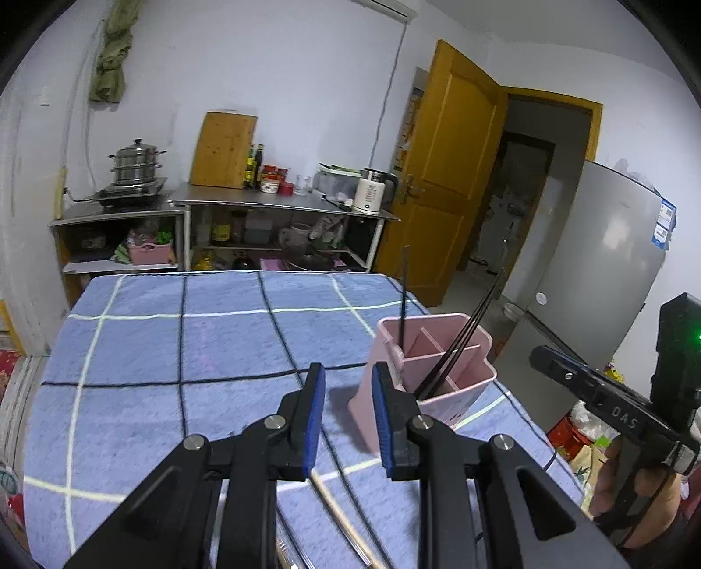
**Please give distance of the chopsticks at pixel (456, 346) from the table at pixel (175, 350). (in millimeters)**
380

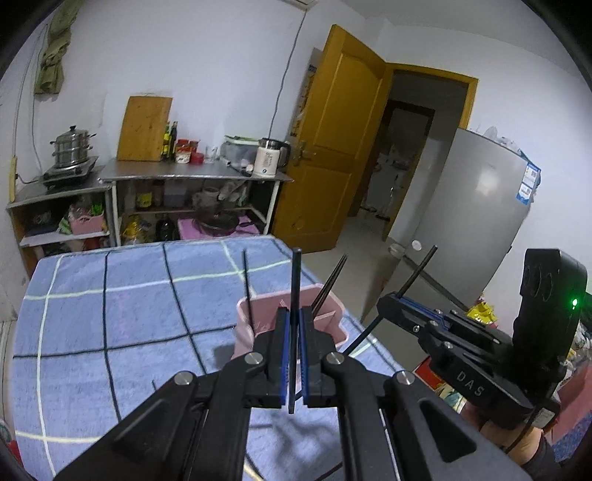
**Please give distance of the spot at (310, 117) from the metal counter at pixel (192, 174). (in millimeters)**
866

